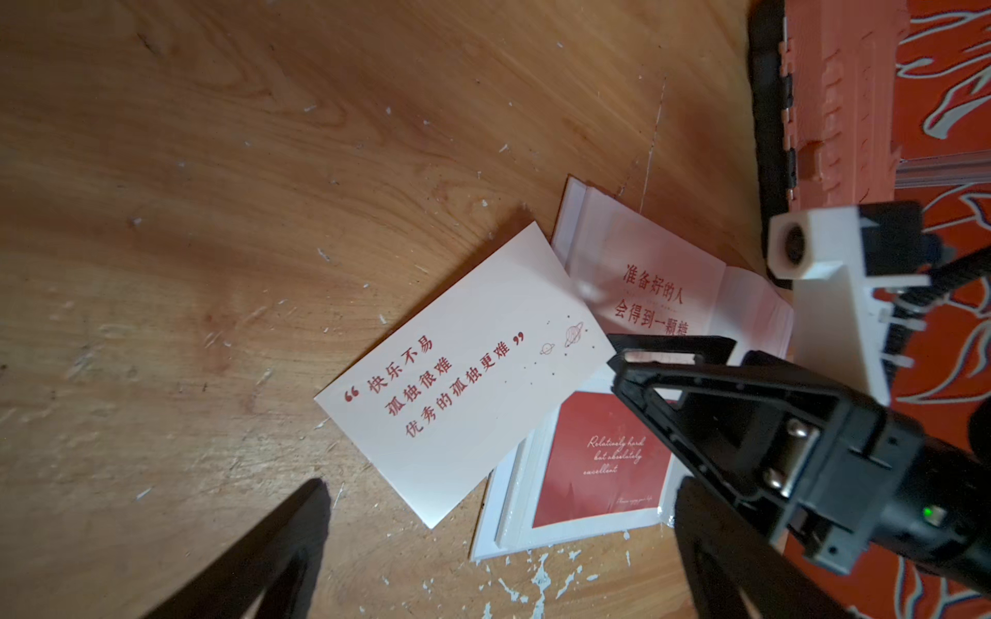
**Suppose the frame were flipped horizontally; would the red card at pixel [607, 465] then be leftward of the white card at pixel [431, 420]?**
yes

**Suppose the red card at pixel [607, 465] is rotated so it points at the white card at pixel [431, 420]. Does it then point left or right in the camera's view?**
left

